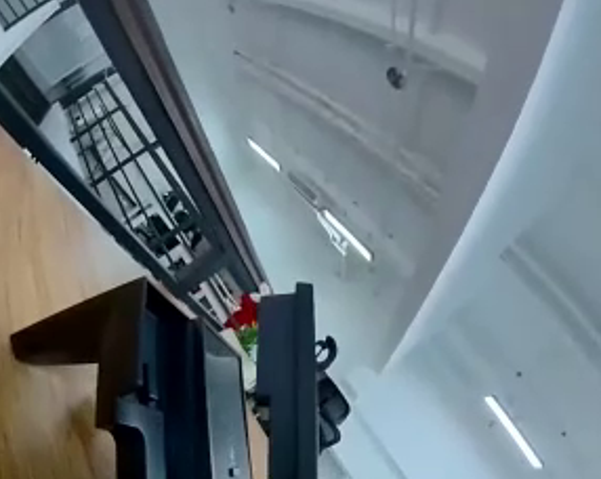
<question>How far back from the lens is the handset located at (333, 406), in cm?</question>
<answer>181.7cm</answer>
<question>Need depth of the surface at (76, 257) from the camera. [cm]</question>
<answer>29.9cm</answer>
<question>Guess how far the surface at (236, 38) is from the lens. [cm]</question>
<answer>543.6cm</answer>
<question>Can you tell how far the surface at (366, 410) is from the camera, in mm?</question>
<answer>4243mm</answer>
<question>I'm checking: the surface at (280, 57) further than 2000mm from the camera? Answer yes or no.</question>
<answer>yes</answer>
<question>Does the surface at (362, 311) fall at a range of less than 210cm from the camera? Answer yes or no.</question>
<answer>no</answer>
